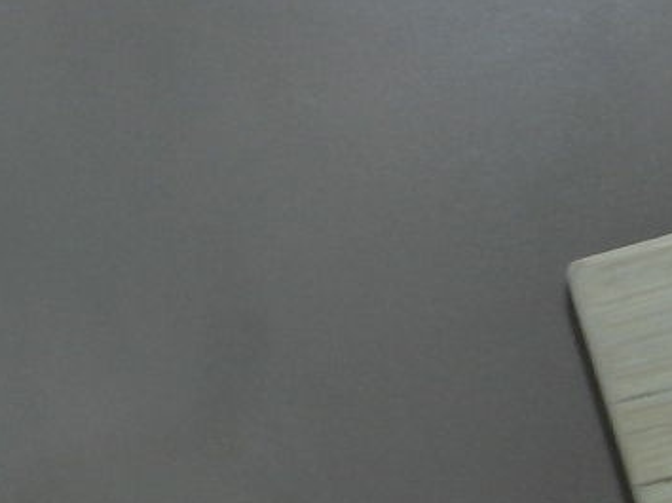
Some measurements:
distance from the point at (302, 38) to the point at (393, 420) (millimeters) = 131
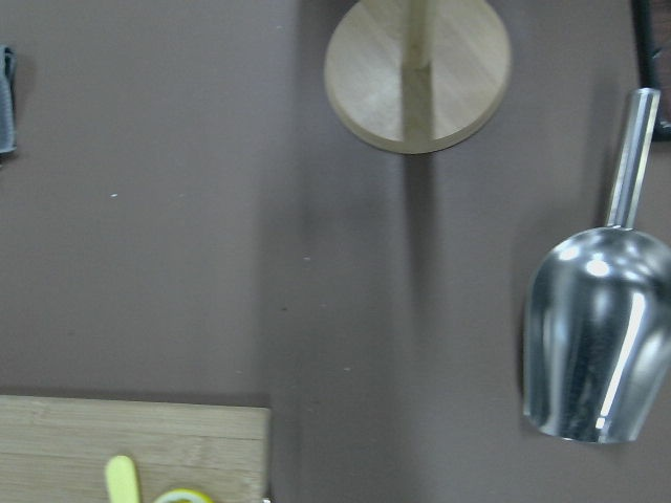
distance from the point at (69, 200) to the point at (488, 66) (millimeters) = 372
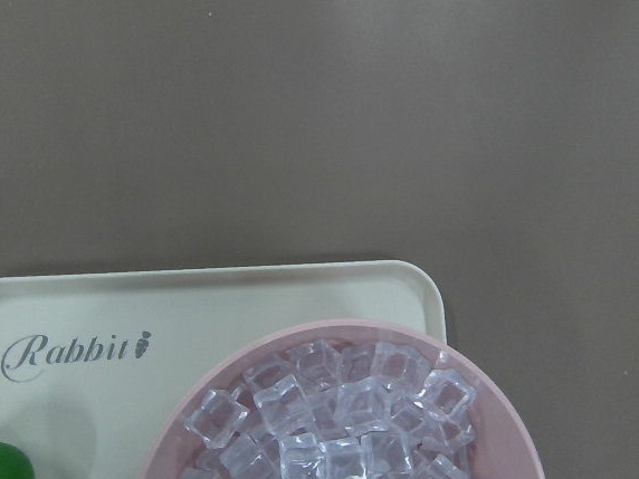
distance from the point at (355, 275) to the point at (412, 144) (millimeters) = 103
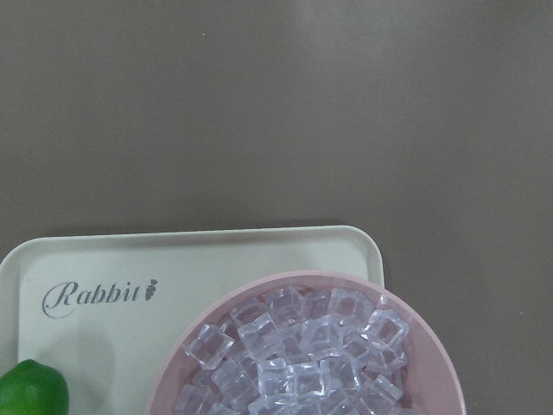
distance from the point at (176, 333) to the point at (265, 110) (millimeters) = 207
